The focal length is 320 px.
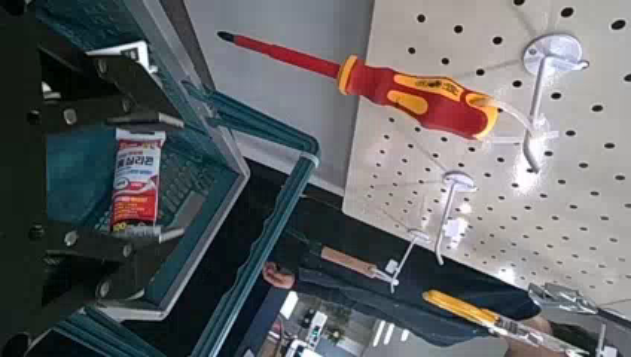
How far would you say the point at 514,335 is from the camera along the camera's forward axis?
0.449 meters

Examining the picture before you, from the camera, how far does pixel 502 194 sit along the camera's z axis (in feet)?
1.180

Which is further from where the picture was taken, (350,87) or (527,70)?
(527,70)

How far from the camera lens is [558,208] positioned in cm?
33.9

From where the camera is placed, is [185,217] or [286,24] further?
[185,217]

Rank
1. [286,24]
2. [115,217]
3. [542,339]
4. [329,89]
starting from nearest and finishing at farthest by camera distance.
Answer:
1. [115,217]
2. [286,24]
3. [329,89]
4. [542,339]

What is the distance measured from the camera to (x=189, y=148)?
0.419 meters

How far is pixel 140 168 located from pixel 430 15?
1.046 feet

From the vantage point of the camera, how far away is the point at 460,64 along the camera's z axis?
262 millimetres

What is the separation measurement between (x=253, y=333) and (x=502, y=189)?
1.459m

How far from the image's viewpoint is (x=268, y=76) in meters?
0.440

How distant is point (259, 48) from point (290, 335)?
268.42 inches

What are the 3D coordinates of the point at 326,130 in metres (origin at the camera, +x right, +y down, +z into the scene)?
(0.013, -0.077, 0.477)

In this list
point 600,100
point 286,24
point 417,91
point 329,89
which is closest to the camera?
point 417,91

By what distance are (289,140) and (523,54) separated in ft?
0.613

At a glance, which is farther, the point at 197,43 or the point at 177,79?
the point at 197,43

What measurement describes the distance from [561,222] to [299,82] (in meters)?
0.347

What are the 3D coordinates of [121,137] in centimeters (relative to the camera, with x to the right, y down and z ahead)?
(-23.1, -5.3, 37.8)

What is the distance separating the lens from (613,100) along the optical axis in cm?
23.0

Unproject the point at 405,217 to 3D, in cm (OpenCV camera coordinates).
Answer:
(13.6, 5.5, 50.1)

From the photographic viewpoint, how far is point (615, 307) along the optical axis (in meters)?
0.442

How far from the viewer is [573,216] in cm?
33.7

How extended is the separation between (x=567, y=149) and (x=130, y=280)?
333 millimetres
